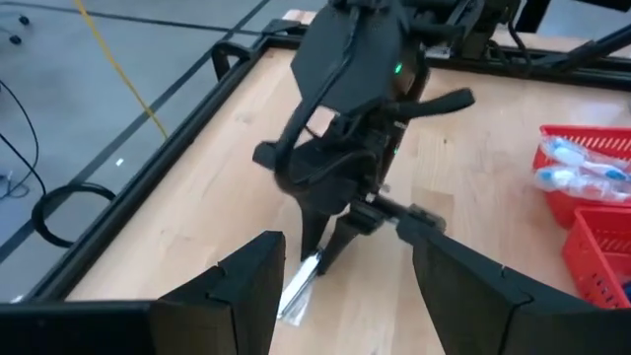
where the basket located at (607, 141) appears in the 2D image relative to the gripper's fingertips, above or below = Above
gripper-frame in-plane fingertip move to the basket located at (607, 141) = Right: 0.316 metres and down: 0.025 metres
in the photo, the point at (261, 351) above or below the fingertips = Below
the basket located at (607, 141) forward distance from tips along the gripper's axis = 0.255 metres
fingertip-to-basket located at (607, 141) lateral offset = Right: 0.316 metres
